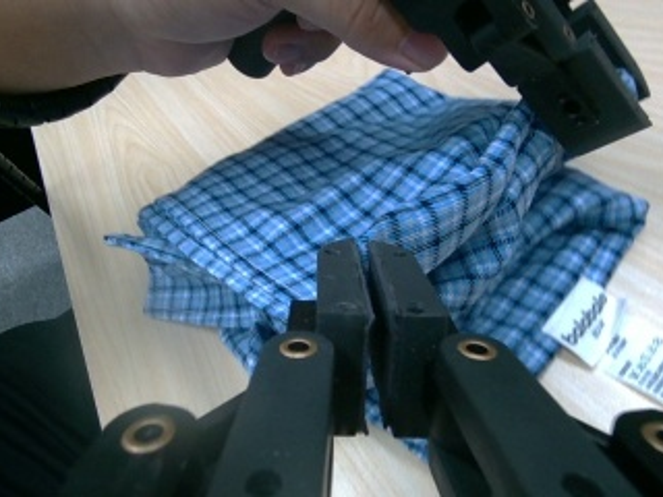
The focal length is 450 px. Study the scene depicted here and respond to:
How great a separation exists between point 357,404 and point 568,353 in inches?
4.45

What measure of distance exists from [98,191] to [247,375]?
196mm

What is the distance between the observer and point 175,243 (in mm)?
177

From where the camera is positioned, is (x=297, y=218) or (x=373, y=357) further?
(x=297, y=218)

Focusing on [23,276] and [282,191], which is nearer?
[282,191]

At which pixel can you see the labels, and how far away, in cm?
(643, 346), 15.4 cm

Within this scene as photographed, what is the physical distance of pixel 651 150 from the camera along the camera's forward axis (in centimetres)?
21.5

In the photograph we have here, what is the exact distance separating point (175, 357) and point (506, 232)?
0.147 metres

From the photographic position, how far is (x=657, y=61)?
257mm

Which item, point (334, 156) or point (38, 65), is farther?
point (334, 156)

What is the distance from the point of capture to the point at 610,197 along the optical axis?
182 mm

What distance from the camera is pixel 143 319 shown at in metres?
0.215

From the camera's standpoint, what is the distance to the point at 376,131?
8.39 inches

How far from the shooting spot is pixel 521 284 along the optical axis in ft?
0.573

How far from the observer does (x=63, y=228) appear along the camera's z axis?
0.283 m

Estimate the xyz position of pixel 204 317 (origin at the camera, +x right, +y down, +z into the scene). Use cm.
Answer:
(-5.7, 3.1, 19.8)

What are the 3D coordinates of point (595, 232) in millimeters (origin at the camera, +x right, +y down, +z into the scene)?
(106, -6, 183)

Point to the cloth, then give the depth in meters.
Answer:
[369, 197], 0.181 meters

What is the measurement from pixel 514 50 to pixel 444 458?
0.102m
